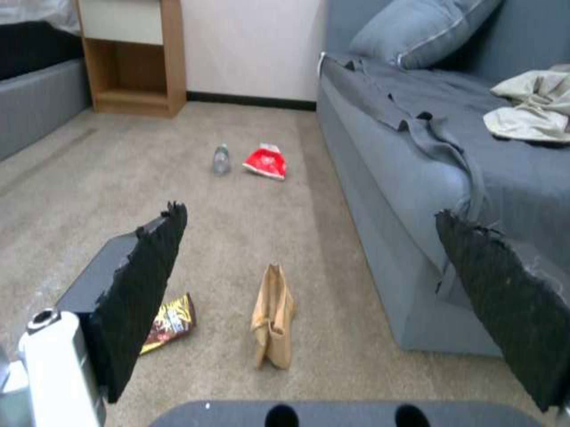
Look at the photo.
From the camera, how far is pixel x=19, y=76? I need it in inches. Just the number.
44.8

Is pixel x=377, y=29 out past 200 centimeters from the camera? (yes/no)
no

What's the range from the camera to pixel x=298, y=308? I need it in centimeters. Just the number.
64.7

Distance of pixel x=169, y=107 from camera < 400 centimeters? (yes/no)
yes

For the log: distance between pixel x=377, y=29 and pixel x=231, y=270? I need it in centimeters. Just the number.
109.9

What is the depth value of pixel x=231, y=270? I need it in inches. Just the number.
28.2

